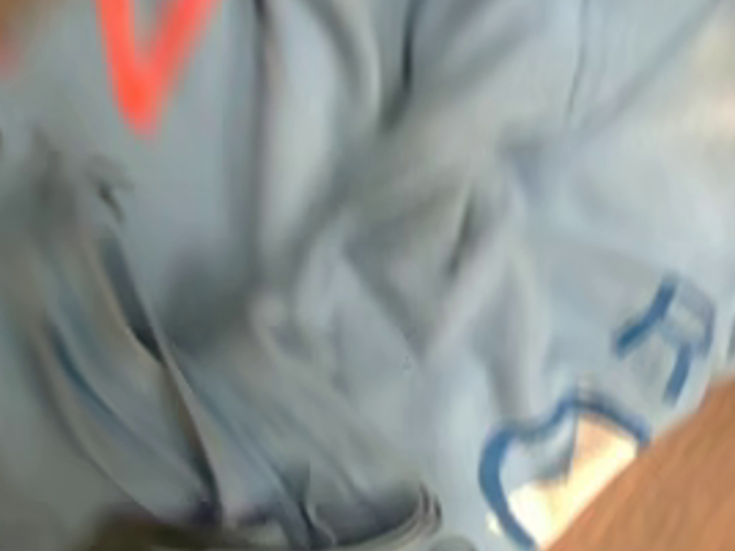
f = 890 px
Query: Between the surface at column 26, row 245 and the surface at column 281, row 404, what's the distance?
Result: 74 mm
Query: Estimate the camera's range to the surface at column 163, row 86.
Result: 225 mm
Query: What depth does the camera see the surface at column 324, row 470 at?
Result: 236 mm
Query: Estimate the camera's range to the surface at column 536, row 83.
Result: 230 mm
Query: The surface at column 130, row 64 closer than 370 mm to the lens?
Result: yes
Query: is the surface at column 26, row 245 closer than 390 mm to the camera
Result: yes
